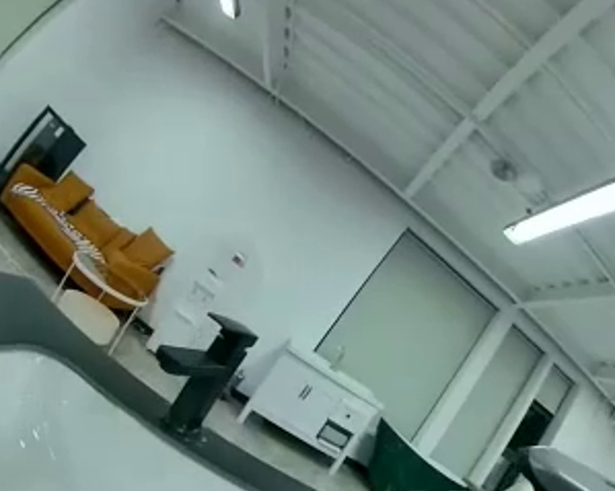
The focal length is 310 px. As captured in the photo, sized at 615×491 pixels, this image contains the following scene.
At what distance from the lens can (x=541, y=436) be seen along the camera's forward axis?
3.054m

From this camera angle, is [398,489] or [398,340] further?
[398,340]

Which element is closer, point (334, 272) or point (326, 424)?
point (326, 424)

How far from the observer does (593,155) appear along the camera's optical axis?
155.7 cm

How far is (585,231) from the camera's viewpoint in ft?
6.457

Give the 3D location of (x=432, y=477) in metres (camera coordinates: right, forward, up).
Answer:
(1.027, 2.165, -2.126)

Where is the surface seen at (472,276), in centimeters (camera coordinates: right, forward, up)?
(202.3, 355.4, -30.9)

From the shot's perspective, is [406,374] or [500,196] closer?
[500,196]

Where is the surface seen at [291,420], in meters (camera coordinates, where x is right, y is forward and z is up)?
(-0.227, 2.509, -1.477)

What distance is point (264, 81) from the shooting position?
12.155 feet

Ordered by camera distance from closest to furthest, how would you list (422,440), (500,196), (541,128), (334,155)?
(541,128), (500,196), (422,440), (334,155)

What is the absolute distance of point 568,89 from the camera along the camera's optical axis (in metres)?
1.458

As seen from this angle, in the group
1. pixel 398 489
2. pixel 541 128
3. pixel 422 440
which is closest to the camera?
pixel 541 128

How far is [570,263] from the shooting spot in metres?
2.353

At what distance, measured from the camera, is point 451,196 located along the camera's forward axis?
3.131m

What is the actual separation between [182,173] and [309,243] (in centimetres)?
158.7

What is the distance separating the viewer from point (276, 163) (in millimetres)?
3710

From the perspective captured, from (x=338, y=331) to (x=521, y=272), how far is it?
2270 mm

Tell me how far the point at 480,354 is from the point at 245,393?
278.4cm

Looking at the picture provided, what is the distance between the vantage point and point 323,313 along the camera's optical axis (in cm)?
333.5

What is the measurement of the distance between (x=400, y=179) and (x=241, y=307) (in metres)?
2.176

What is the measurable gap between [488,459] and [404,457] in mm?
1849

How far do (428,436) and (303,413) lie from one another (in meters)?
1.697
